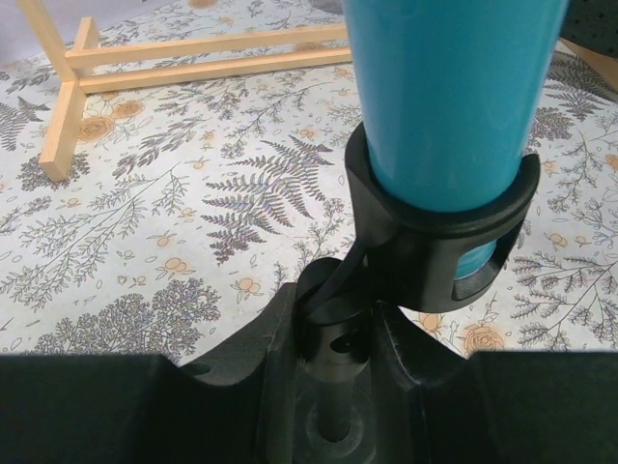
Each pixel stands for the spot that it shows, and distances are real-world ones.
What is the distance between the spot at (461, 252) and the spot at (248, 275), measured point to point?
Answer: about 23.3 cm
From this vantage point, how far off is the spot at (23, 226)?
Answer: about 35.1 cm
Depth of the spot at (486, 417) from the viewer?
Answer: about 3.8 cm
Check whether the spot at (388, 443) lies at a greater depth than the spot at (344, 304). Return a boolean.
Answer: false
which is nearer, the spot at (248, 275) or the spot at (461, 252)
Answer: the spot at (461, 252)
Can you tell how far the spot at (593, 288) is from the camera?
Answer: about 28.9 cm
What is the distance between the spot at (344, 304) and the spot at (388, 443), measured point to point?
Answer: about 4.0 cm
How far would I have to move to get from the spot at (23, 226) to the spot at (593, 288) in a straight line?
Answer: about 44.6 cm
